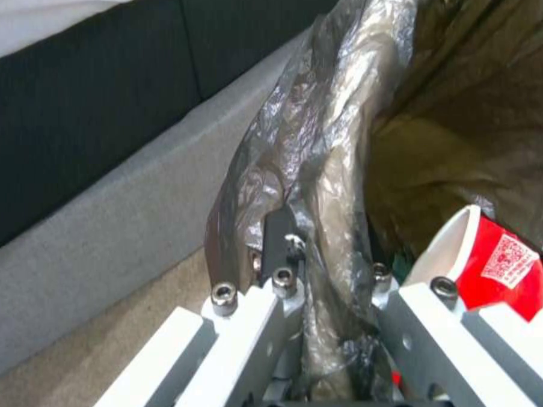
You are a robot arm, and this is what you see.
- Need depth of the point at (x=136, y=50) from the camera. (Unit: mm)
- It's 321 mm away.
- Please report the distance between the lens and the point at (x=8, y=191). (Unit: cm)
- It's roughly 28.7 cm from the lens.
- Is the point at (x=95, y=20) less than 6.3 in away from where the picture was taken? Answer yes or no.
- No
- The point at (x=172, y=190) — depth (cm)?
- Depth: 41.7 cm.
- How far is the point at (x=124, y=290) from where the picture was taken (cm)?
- Its depth is about 45.2 cm.
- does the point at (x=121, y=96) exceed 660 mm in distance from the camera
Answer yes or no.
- No
